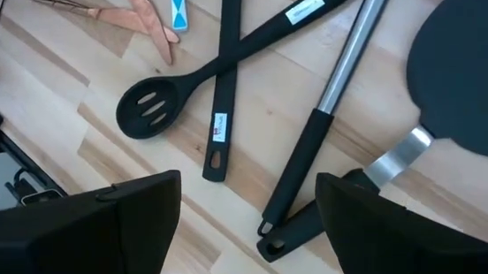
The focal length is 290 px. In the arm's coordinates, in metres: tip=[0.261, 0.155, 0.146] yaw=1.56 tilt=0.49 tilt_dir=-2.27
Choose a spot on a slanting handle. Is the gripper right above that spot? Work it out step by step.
Slanting handle: at (312, 138)
Going straight down, the gripper lands at: (303, 148)
Error right in the picture ≈ 0.008 m
Error up in the picture ≈ 0.009 m
Picture right, in the arm's axes = (cos(yaw), sin(yaw)) = (cos(1.56), sin(1.56)) = (0.011, 1.000)
Picture up, in the arm's axes = (-sin(yaw), cos(yaw)) = (-1.000, 0.011)
Move = error right * picture right + error up * picture up = 0.008 * (0.011, 1.000) + 0.009 * (-1.000, 0.011) = (-0.009, 0.008) m
Goal = tip + move = (0.261, 0.155) + (-0.009, 0.008) = (0.252, 0.163) m
Distance to move = sqrt((-0.009)^2 + 0.008^2) = 0.012 m
Lined up (within 0.02 m)? 0.012 < 0.02, so yes
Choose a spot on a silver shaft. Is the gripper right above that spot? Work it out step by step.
Silver shaft: at (392, 163)
Going straight down, the gripper lands at: (303, 148)
Error right in the picture ≈ 0.068 m
Error up in the picture ≈ -0.009 m
Picture right, in the arm's axes = (cos(yaw), sin(yaw)) = (cos(1.56), sin(1.56)) = (0.011, 1.000)
Picture up, in the arm's axes = (-sin(yaw), cos(yaw)) = (-1.000, 0.011)
Move = error right * picture right + error up * picture up = 0.068 * (0.011, 1.000) + (-0.009) * (-1.000, 0.011) = (0.010, 0.068) m
Goal = tip + move = (0.261, 0.155) + (0.010, 0.068) = (0.271, 0.223) m
Distance to move = sqrt(0.010^2 + 0.068^2) = 0.069 m
Lined up (within 0.02 m)? 0.069 >= 0.02, so no
